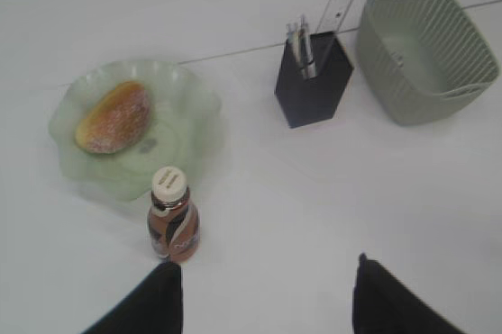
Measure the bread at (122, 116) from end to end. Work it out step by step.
True size ≈ 10.9 cm
Endpoints: (89, 152), (146, 91)
Apparent size = sqrt((146 - 89)^2 + (152 - 91)^2) = 83 px
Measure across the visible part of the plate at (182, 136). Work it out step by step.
True size ≈ 21.2 cm
Endpoints: (58, 148), (220, 104)
Apparent size = sqrt((220 - 58)^2 + (148 - 104)^2) = 168 px
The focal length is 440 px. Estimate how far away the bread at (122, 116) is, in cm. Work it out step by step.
Depth = focal length * true size / apparent size = 440 * 10.9 / 83 = 57.8 cm
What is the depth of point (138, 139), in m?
0.608
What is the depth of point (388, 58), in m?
0.630
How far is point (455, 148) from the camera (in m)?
0.677
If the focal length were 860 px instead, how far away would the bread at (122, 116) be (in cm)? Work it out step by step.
Depth = focal length * true size / apparent size = 860 * 10.9 / 83 = 112.9 cm
